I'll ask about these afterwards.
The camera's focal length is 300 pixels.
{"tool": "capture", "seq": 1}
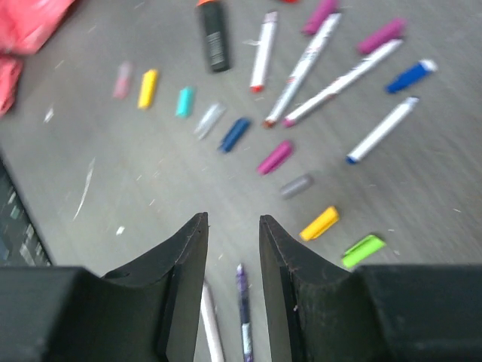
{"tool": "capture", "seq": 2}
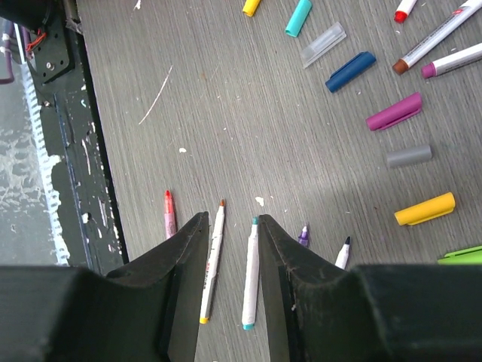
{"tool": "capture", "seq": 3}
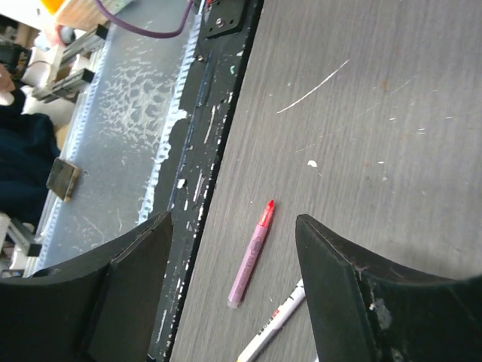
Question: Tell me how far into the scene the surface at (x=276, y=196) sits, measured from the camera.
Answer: 0.277 m

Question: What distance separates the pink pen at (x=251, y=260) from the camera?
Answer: 0.270 m

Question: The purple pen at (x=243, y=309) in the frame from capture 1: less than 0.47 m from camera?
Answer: yes

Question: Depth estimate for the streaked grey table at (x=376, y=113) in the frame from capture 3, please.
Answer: 0.232 m

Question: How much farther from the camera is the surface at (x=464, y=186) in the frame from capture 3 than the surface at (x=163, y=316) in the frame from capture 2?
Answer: 0.125 m

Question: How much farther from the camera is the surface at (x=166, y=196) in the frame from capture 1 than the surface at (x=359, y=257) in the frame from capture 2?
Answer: 0.092 m

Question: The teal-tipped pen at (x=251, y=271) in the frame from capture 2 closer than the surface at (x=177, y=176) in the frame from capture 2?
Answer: yes

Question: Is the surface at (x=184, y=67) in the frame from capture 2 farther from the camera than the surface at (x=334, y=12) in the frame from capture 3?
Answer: yes

